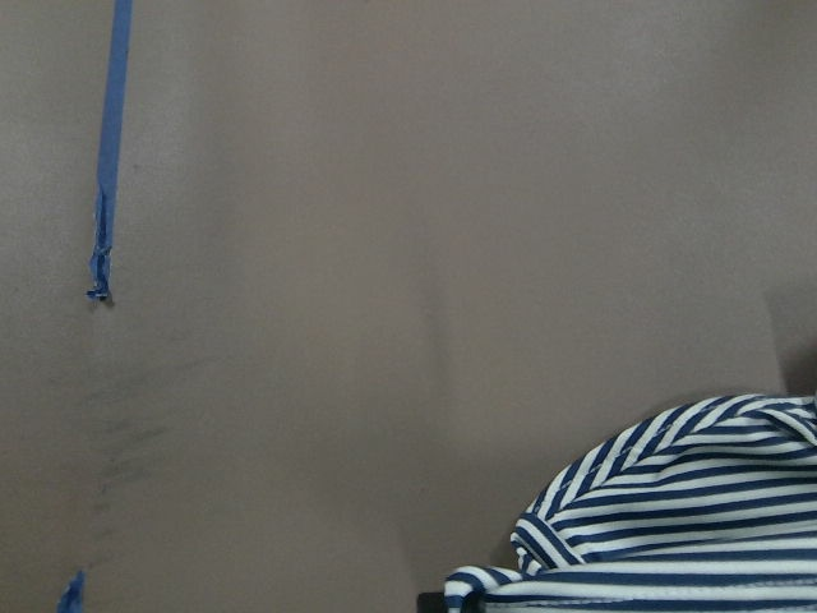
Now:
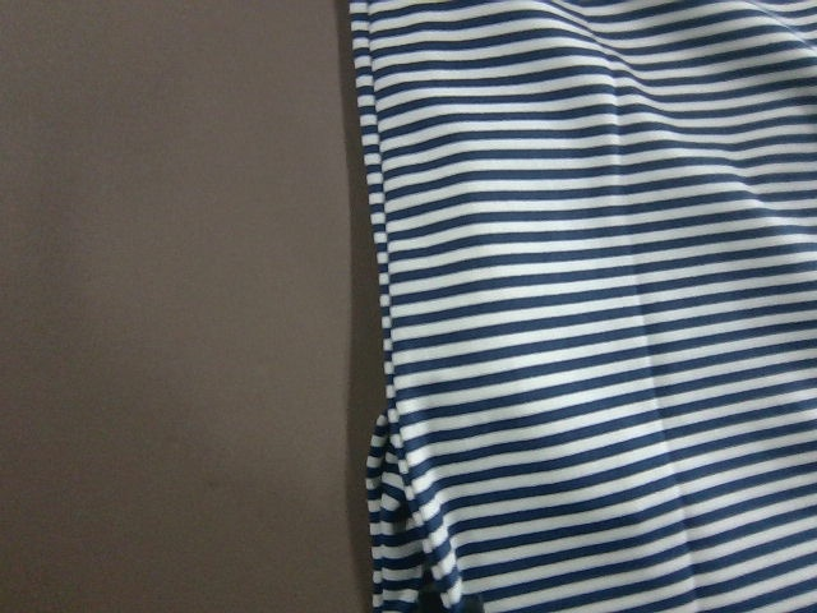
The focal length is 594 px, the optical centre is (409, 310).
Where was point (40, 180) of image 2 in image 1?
out of view
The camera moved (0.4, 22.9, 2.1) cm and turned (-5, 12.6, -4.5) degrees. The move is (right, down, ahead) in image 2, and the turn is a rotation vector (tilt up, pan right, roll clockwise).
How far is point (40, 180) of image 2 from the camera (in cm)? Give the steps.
Match in image 1: out of view, so can't triangulate
Depth by eye ≈ 16.9 cm
